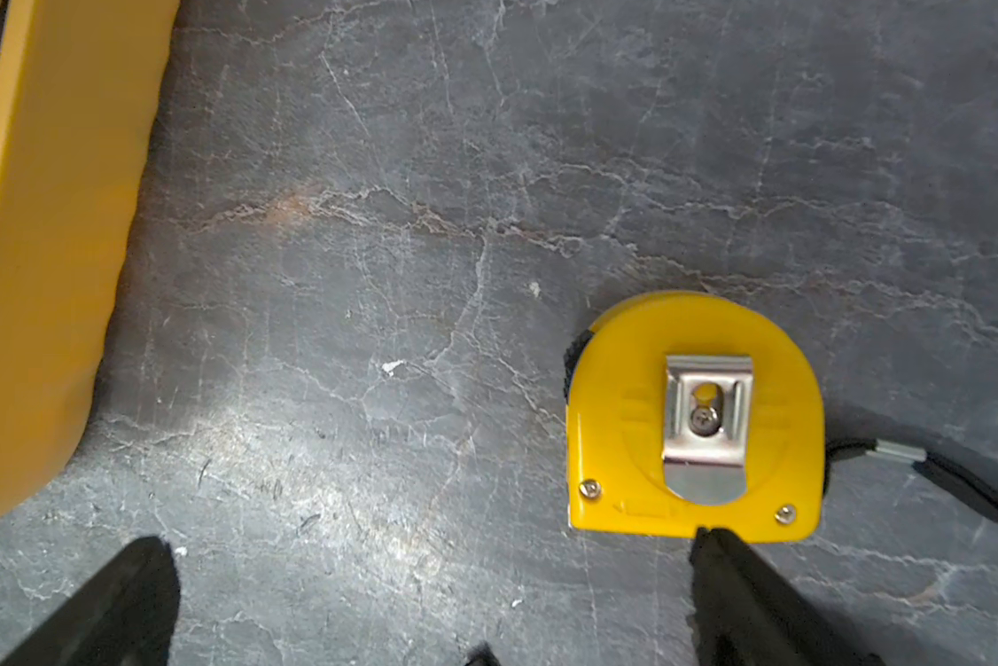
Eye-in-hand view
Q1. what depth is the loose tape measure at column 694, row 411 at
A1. 13.9 cm

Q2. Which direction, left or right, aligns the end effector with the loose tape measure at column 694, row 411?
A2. right

